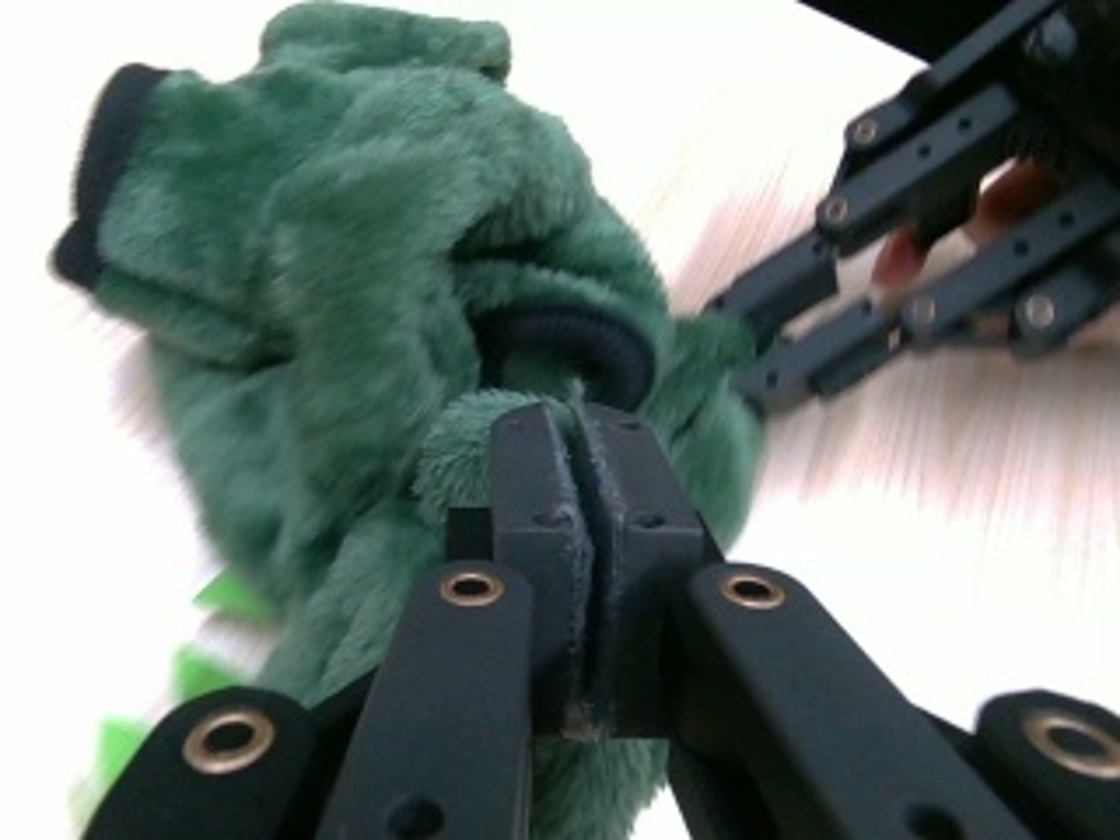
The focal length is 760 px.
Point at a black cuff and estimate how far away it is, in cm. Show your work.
Position in the image: (117, 117)
Edges: (69, 278), (138, 65)
Size in the image = √((138 - 69)² + (278 - 65)²) = 224 px
True size ≈ 4.7 cm
Depth = focal length · true size / size in the image = 760 · 4.7 / 224 = 15.9 cm
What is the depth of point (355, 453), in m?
0.141
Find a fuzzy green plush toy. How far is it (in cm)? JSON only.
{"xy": [365, 253], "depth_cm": 14.6}
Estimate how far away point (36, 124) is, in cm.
22.8
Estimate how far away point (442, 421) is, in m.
0.139
